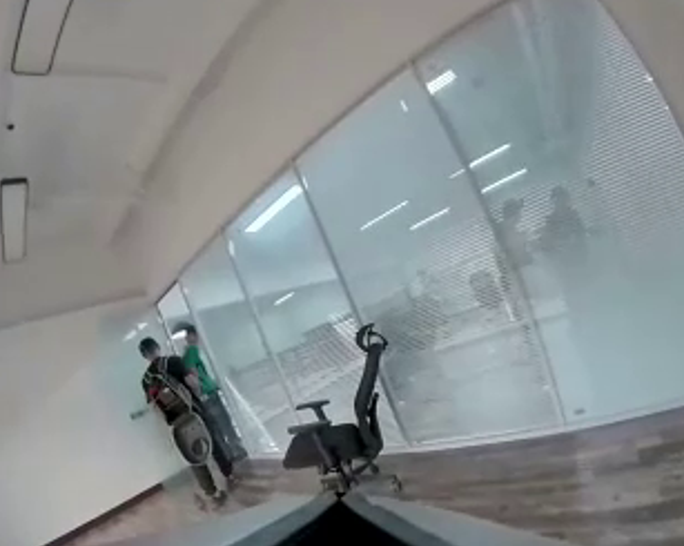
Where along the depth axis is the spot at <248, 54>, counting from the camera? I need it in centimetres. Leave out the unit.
254.6
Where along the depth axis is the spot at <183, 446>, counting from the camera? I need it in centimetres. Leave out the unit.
271.7
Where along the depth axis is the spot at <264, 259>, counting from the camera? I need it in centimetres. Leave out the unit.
277.9
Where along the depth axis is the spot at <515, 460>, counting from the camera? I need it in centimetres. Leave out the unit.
151.8
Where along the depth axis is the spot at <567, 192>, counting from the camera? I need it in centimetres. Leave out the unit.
149.7
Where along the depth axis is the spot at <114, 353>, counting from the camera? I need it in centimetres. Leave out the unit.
351.2
